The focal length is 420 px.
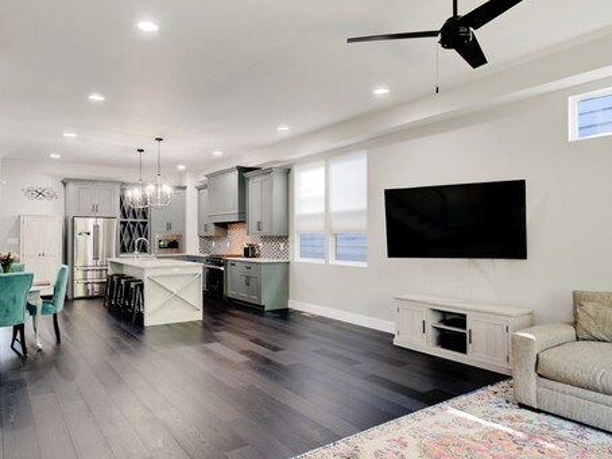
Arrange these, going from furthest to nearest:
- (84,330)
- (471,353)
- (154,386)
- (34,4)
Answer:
(84,330) → (471,353) → (154,386) → (34,4)

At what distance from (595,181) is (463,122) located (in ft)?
5.14

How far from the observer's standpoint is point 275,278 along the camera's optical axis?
7514 millimetres

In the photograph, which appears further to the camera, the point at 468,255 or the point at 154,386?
the point at 468,255

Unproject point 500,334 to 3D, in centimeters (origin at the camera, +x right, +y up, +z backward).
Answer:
(190, -103, -418)

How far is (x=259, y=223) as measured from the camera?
26.1ft

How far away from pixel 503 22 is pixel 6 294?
5323mm

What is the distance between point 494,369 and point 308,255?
3851mm

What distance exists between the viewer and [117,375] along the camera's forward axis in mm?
3996

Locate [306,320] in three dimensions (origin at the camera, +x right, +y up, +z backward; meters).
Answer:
(0.00, -1.43, -6.58)

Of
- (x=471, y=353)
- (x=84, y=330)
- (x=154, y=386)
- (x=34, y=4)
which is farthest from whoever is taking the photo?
(x=84, y=330)

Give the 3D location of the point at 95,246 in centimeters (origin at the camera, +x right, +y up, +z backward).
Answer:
(-459, -37, -893)

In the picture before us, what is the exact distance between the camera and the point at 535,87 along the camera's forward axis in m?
4.08

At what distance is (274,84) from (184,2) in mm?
1681

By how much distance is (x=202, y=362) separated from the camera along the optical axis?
175 inches

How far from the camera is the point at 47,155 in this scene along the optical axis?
843 cm

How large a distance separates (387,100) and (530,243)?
232cm

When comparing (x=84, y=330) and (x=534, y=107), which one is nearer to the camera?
(x=534, y=107)

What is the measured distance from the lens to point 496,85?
4358 millimetres

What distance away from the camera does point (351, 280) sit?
6462 mm

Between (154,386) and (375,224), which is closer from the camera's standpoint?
(154,386)

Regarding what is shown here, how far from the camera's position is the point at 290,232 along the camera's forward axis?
304 inches

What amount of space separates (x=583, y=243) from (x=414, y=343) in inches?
79.6
